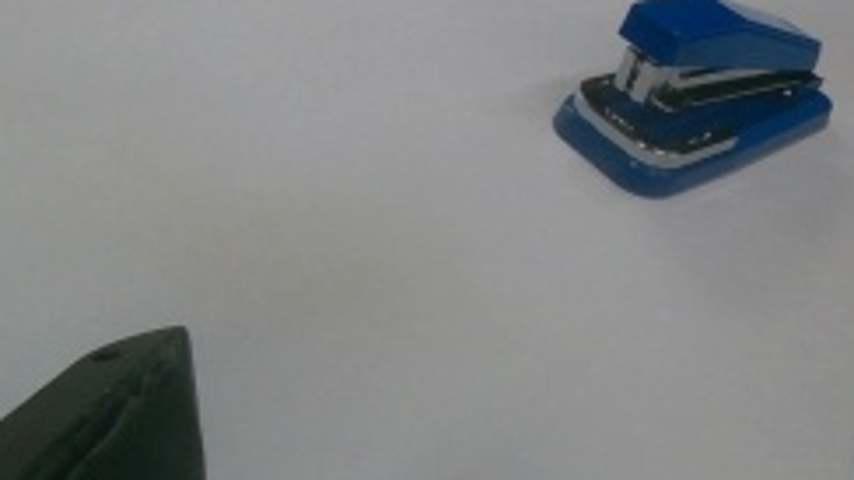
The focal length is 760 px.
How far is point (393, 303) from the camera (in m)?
0.219
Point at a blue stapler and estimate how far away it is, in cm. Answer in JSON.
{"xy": [708, 96], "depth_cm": 28.5}
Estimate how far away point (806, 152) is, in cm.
32.3
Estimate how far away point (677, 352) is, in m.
0.227
